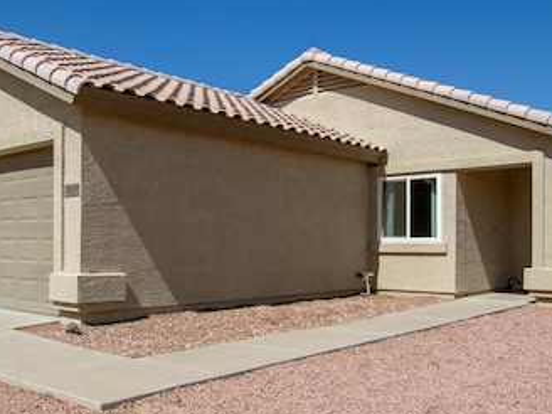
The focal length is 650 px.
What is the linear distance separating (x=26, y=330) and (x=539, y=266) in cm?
905

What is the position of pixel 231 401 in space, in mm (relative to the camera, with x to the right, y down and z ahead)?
(-384, 1670, 5479)

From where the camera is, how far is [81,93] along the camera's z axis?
8.71 m

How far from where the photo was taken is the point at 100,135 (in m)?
9.22

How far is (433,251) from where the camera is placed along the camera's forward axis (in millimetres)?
13464

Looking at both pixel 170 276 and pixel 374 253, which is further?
pixel 374 253

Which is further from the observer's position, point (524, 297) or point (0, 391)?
point (524, 297)

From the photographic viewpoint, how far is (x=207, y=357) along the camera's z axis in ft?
23.2

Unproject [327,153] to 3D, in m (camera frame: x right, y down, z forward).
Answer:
(1.03, -1.06, 13.23)

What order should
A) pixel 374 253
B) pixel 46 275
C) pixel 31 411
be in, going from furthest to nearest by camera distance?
pixel 374 253 > pixel 46 275 > pixel 31 411

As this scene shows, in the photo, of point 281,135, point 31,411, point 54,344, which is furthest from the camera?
point 281,135

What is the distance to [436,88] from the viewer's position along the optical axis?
1332 cm

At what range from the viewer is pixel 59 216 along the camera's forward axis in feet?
30.1

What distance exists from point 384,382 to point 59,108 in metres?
6.12

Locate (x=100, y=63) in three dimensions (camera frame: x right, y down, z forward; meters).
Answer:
(-3.17, -2.58, 11.74)

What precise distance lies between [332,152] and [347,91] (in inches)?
96.7

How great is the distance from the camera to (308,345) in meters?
7.82

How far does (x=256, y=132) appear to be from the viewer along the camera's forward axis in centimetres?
1155

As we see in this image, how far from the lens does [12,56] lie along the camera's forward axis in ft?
32.0

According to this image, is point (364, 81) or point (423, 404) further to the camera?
point (364, 81)

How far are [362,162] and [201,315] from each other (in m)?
5.87

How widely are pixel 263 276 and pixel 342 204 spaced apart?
2.92 metres

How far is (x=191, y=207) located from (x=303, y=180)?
10.1ft
